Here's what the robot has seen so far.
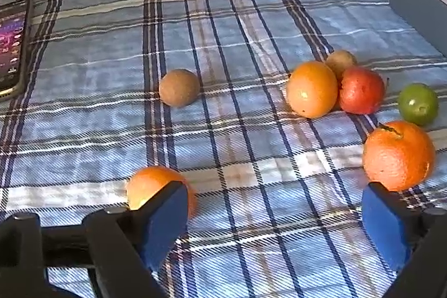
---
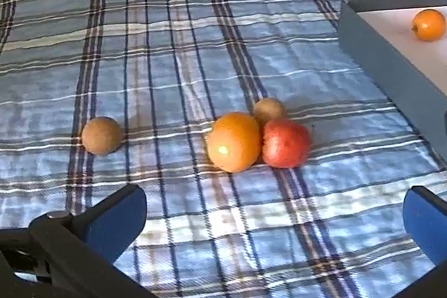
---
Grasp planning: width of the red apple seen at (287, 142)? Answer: Around 1.2 inches
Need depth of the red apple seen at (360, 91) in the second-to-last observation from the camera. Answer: Around 9.8 inches
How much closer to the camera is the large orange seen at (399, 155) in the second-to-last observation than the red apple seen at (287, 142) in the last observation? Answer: 1.3 inches
